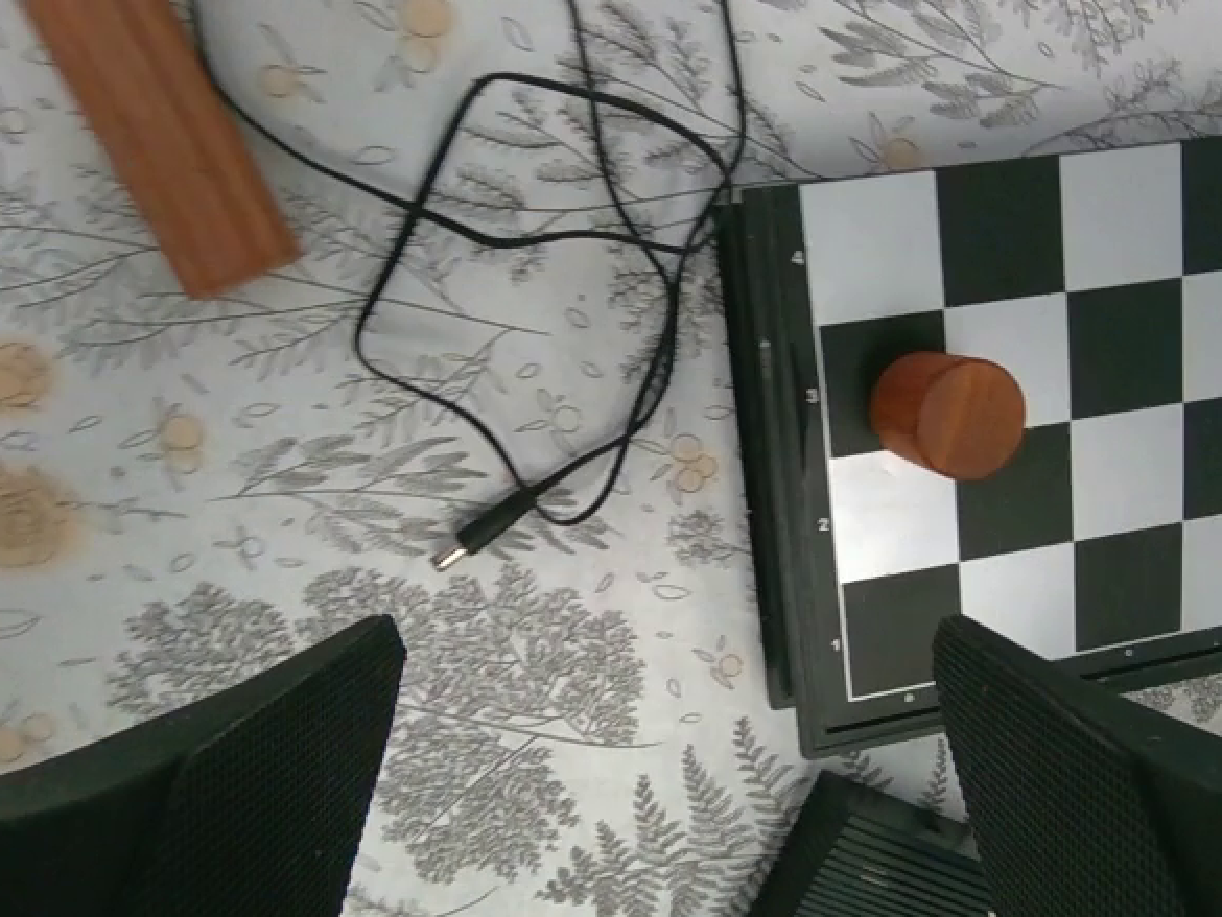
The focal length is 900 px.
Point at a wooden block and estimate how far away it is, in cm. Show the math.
Pixel: (115, 40)
Endpoints: (111, 159), (218, 98)
Size in pixels = sqrt((218 - 111)**2 + (159 - 98)**2) = 123 px
Real size ~ 3.0 cm
Distance = focal length * real size / size in pixels = 900 * 3.0 / 123 = 22.0 cm
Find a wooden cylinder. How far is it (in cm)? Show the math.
Pixel: (947, 402)
Endpoints: (872, 395), (1022, 432)
Size in pixels = sqrt((1022 - 872)**2 + (432 - 395)**2) = 154 px
Real size ~ 3.8 cm
Distance = focal length * real size / size in pixels = 900 * 3.8 / 154 = 22.2 cm
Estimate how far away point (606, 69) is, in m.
0.246
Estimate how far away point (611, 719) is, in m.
0.287
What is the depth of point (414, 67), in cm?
23.8
